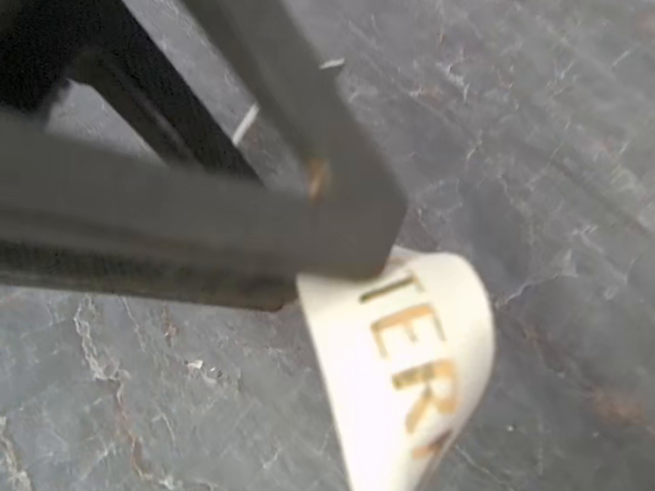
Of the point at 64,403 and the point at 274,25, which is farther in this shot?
the point at 64,403

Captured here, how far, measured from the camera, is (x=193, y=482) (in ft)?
0.731

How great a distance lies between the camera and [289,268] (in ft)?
0.285

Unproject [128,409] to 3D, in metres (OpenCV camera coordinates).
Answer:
(-0.075, 0.059, 0.240)

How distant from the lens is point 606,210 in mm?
291

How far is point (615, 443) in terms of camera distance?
8.80 inches

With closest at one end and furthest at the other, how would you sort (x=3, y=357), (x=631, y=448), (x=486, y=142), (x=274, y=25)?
1. (x=274, y=25)
2. (x=631, y=448)
3. (x=3, y=357)
4. (x=486, y=142)

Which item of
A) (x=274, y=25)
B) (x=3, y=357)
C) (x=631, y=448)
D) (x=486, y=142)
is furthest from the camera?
(x=486, y=142)

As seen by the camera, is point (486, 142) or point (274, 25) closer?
point (274, 25)

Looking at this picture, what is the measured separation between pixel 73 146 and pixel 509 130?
29.4cm

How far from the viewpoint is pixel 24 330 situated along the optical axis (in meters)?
0.261

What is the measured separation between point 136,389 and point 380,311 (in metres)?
0.177

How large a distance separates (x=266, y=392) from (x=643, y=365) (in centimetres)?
16.0

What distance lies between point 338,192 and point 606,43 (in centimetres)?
36.0

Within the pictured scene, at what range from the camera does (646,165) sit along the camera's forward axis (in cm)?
31.0

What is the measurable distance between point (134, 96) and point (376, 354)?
74 mm

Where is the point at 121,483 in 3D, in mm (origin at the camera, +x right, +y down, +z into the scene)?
(-72, 80, 223)

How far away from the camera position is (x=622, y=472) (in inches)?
8.55

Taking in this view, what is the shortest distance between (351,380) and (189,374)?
0.559 feet

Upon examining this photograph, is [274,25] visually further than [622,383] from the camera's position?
No

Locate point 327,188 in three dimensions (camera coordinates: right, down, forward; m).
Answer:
(0.001, -0.008, 0.089)

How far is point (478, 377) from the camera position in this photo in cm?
9.8

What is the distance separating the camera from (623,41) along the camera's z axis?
14.79 inches
